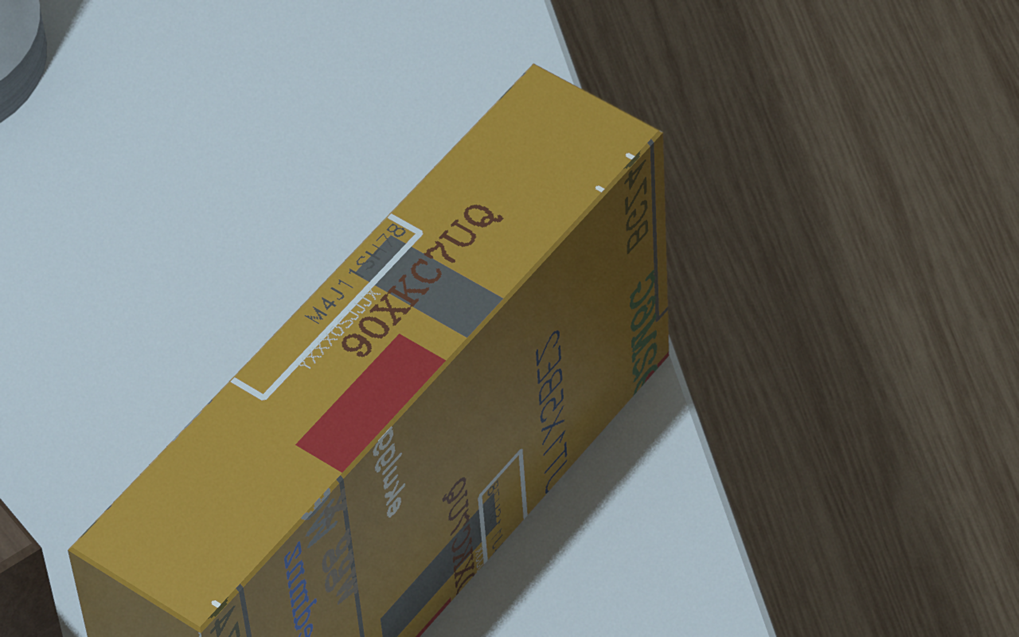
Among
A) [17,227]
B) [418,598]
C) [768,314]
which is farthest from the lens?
[768,314]

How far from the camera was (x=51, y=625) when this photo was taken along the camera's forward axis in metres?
0.983

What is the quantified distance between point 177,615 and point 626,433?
0.170 m

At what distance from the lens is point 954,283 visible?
199.5 centimetres

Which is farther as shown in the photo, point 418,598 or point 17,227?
point 17,227

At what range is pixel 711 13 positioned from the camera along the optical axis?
2.106 meters

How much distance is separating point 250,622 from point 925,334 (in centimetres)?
108.6

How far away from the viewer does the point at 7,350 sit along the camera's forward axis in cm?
106.4

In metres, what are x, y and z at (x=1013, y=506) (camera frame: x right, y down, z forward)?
(0.229, 0.085, 1.915)

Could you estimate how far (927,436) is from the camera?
1.941 m

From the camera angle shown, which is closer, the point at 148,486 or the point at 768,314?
the point at 148,486

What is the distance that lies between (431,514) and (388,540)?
0.017 meters

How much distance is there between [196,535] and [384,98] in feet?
0.723

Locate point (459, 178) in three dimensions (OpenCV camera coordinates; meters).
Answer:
(-0.012, -0.032, 0.977)

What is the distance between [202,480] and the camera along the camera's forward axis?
92.8 centimetres

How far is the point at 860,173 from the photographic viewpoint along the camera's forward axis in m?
2.038

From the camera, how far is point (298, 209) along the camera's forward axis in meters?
1.088

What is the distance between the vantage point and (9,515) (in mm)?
964

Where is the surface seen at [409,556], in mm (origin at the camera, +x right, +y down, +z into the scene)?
(-23, 55, 977)

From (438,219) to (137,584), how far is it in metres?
0.118

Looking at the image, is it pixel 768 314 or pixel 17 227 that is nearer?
pixel 17 227

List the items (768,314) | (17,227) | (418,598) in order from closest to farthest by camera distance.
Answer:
1. (418,598)
2. (17,227)
3. (768,314)

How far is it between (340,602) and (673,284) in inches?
41.51
